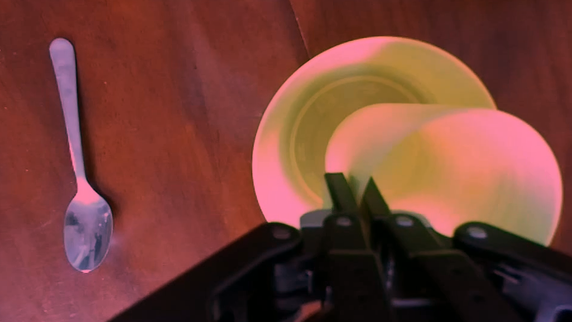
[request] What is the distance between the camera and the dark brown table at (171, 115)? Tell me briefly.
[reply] Depth: 25.4 centimetres.
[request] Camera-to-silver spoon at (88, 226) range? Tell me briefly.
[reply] Looks like 25.4 centimetres.
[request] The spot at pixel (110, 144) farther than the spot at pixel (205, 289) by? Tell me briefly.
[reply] 16.1 centimetres farther.
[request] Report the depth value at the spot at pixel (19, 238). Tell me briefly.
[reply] Approximately 27.0 centimetres.
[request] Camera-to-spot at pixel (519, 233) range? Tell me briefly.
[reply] Around 16.0 centimetres.
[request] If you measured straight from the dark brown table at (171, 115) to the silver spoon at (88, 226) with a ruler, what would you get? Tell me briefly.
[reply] 8.0 centimetres
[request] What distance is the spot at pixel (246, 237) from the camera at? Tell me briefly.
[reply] 11.9 centimetres.
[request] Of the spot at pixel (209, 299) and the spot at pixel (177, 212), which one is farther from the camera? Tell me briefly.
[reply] The spot at pixel (177, 212) is the farther one.
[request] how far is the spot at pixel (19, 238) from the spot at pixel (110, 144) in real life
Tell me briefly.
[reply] The distance is about 8.5 centimetres.
